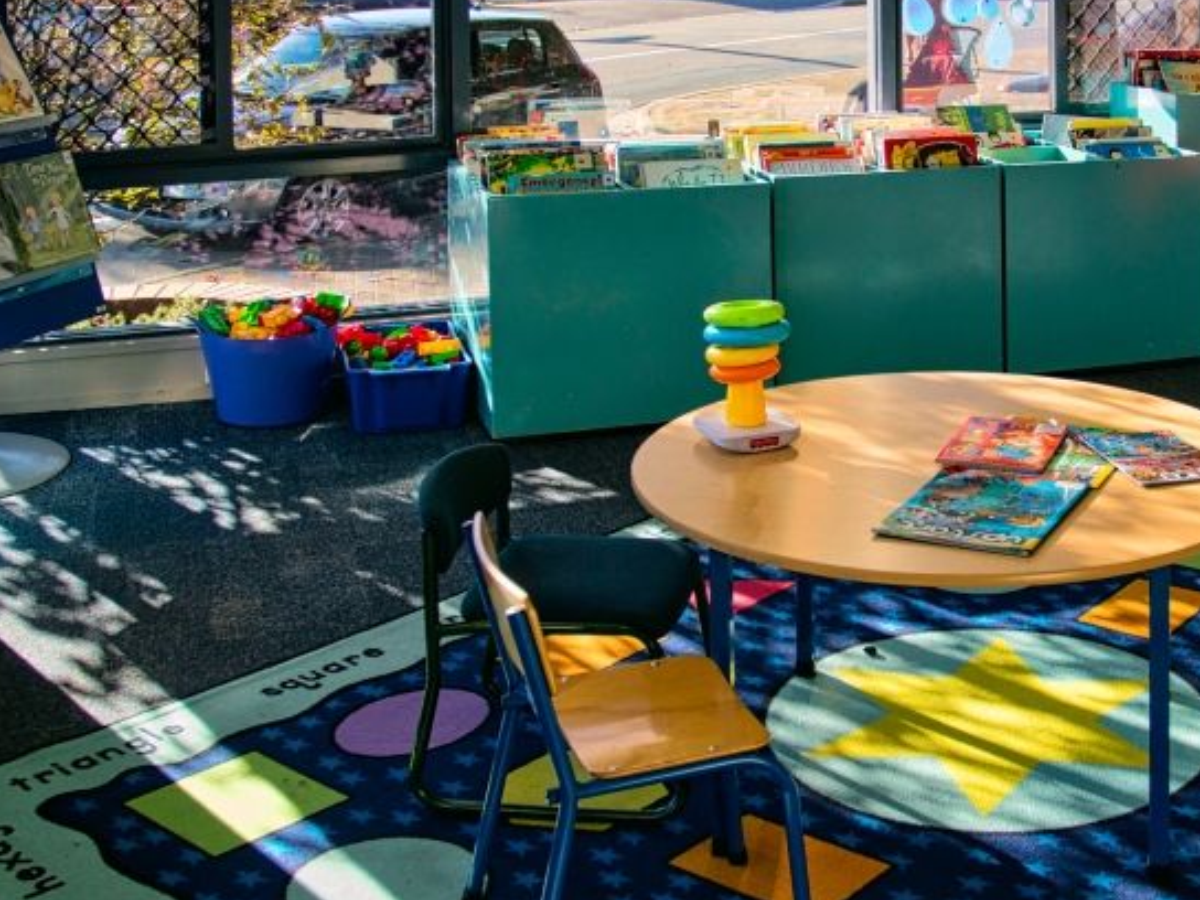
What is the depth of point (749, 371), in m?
4.160
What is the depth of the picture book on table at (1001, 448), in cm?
418.8
